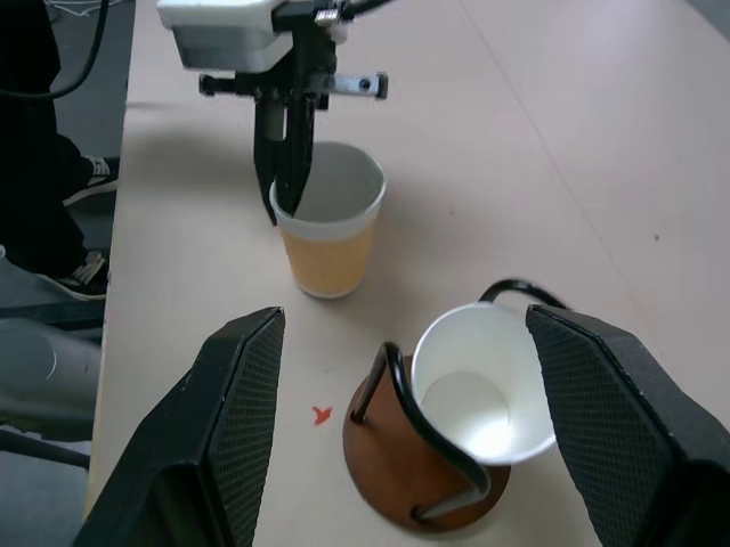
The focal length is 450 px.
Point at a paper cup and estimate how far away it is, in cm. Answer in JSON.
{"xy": [327, 236], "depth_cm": 25.9}
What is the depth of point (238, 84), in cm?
24.1
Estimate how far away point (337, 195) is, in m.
0.301
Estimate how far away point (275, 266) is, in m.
0.336
